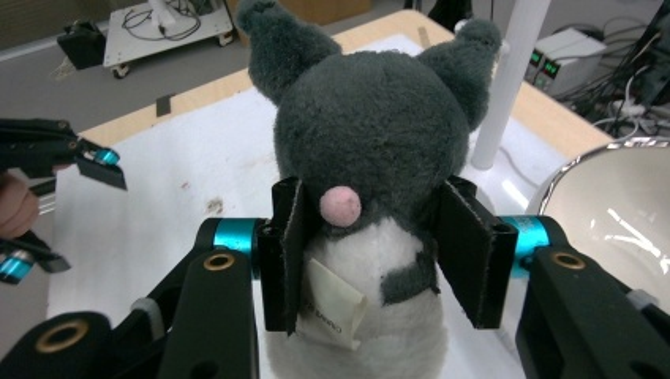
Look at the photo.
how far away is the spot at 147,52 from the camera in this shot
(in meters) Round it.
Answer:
Somewhere near 1.66 m.
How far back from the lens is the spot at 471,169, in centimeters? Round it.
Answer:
Close to 33 cm.
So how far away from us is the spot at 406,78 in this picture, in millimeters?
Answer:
It's 92 mm away.
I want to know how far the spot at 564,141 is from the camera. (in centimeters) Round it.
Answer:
Close to 37 cm.
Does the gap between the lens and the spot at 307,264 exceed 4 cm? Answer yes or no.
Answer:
Yes.
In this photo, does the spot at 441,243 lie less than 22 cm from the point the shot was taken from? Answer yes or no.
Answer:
Yes.
